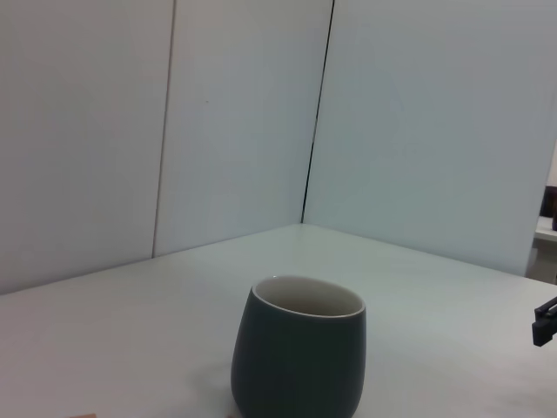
As the crow flies, the surface at [263, 55] to the surface at [455, 143] is 0.35 m.
The depth of the surface at [455, 143] is 0.87 m.
The distance from the camera to the surface at [418, 367] comes out to 0.47 m.
The Euclidean distance from the surface at [490, 114] to the surface at [426, 313] measures 0.39 m.
Seen from the camera, the surface at [263, 55] lies at a depth of 0.78 m.
The surface at [390, 197] is at a depth of 0.94 m.
The surface at [305, 104] lies at roughly 0.92 m from the camera.
The camera sees the surface at [426, 313] at a depth of 0.62 m.
